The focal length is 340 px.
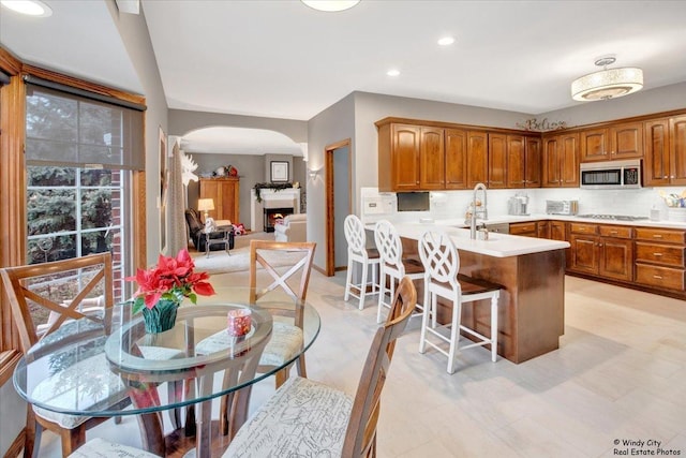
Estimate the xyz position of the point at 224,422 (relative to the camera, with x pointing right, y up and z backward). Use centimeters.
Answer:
(-59, -96, -169)

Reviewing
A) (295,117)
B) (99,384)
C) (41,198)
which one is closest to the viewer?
(99,384)

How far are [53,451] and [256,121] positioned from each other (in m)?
5.07

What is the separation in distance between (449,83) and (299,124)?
282cm

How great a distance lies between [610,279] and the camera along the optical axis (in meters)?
4.57

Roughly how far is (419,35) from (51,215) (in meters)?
3.06

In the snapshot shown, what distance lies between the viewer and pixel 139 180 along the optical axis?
276 centimetres

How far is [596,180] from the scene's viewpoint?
494 cm

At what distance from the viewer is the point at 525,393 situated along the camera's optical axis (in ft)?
7.21

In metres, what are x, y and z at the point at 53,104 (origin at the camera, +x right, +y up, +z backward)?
(-1.71, 0.73, -2.01)

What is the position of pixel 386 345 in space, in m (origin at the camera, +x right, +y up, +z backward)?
(0.11, -0.29, -0.85)

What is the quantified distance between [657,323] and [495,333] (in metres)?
2.00

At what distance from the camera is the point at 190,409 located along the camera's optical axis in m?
1.71

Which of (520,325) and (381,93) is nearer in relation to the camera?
(520,325)

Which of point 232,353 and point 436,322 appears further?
point 436,322

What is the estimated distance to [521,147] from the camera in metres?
5.36

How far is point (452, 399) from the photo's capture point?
2.15m

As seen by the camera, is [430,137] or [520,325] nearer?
[520,325]

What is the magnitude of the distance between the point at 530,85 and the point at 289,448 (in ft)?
16.0

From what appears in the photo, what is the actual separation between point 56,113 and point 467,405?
9.94 ft

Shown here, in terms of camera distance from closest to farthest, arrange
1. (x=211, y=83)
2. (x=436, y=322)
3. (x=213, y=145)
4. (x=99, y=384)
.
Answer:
(x=99, y=384)
(x=436, y=322)
(x=211, y=83)
(x=213, y=145)

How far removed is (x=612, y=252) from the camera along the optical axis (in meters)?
4.51

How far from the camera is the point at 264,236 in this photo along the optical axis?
10.5 m
